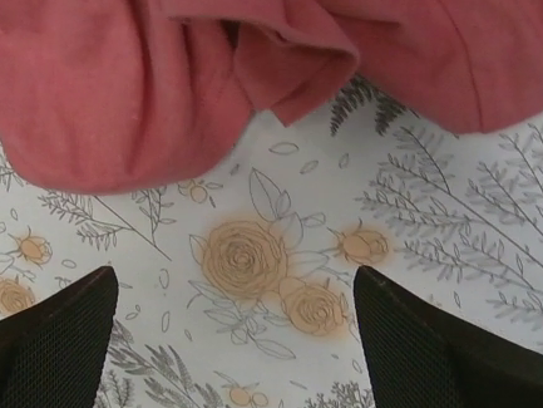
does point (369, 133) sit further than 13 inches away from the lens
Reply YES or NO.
NO
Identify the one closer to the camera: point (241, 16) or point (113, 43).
point (241, 16)
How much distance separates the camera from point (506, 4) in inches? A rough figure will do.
7
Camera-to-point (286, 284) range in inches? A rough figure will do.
9
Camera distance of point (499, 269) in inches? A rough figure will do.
8
